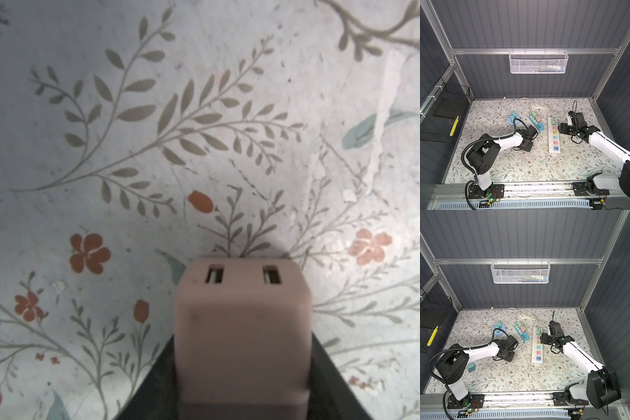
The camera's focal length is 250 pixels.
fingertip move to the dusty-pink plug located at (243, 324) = right by 0.0 in, up by 1.1 in, back by 0.6 in
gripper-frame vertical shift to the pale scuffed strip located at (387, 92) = up by 3.2 in
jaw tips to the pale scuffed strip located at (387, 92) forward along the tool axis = 0.9 in
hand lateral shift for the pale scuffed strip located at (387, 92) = right by 1.9 in
